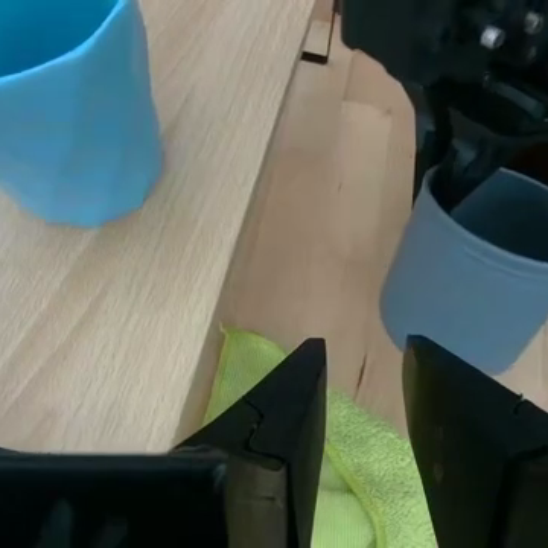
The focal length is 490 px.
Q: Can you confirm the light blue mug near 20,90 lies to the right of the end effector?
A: No
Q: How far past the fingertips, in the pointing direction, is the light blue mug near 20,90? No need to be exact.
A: Roughly 6 cm
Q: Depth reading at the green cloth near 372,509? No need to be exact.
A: Roughly 30 cm
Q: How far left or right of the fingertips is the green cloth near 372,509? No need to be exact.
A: 2 cm right
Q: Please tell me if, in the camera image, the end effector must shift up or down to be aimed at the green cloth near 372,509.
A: Down
